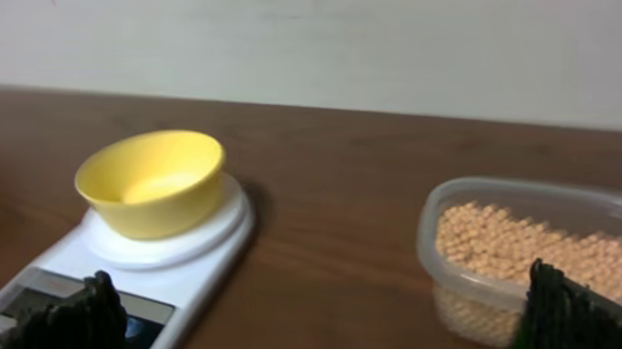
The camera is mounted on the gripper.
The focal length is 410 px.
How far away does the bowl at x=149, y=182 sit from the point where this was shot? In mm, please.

385mm

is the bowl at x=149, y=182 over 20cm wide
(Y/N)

N

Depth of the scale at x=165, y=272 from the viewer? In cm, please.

31.6cm

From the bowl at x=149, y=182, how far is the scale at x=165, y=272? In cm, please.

10.5cm

